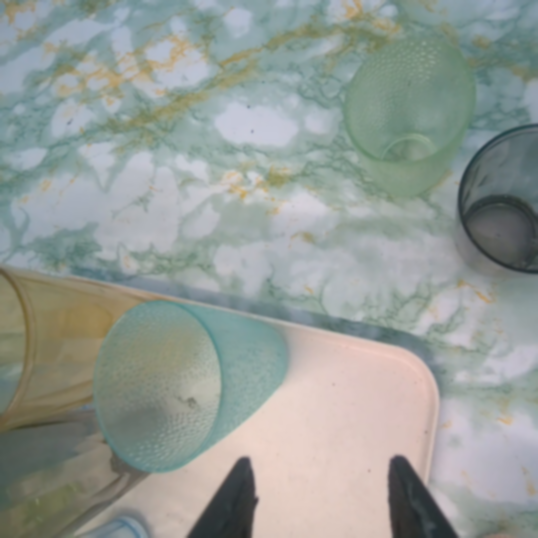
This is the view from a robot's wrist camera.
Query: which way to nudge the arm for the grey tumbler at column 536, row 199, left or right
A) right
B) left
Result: A
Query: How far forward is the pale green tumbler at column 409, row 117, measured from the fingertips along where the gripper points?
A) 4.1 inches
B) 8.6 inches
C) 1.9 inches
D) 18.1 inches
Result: B
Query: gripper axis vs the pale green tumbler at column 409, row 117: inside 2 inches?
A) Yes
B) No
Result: B
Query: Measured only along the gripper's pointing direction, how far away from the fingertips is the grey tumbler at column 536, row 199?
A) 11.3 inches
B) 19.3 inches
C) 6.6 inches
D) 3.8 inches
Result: C
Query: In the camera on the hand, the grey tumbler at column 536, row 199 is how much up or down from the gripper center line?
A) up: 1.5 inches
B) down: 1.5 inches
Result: A
